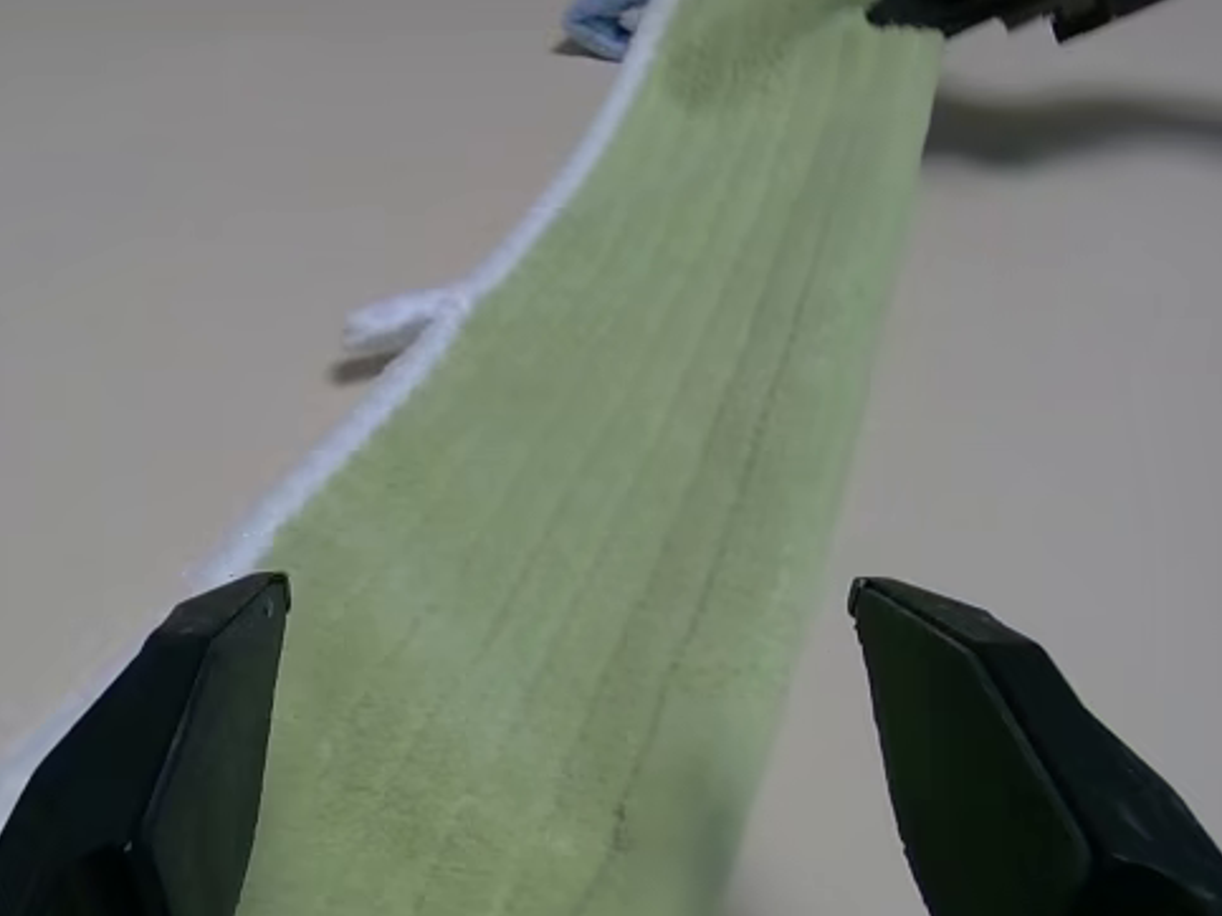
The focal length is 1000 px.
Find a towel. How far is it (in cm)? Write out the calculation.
Location: (552, 552)
Endpoints: (320, 453), (821, 576)
Span in the image = √((821 - 320)² + (576 - 453)²) = 516 px
Actual span ≈ 12.3 cm
Depth = focal length × actual span / span in the image = 1000 × 12.3 / 516 = 23.8 cm
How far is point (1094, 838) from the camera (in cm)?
7.3
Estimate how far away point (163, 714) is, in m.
0.087
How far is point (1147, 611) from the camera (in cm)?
22.3
